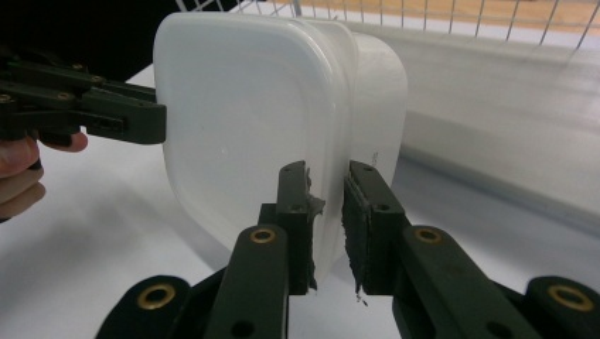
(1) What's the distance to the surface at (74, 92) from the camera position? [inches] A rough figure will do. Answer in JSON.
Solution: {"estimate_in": 7}
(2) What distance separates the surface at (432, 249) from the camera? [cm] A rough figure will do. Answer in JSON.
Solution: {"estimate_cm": 7}
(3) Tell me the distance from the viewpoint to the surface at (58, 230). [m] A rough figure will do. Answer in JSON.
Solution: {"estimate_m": 0.28}
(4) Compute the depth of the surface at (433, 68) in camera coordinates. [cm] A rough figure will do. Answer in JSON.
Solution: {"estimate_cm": 27}
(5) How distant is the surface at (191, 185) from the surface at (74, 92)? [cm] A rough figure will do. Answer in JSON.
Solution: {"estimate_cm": 9}
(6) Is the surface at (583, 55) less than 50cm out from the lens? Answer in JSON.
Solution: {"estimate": true}
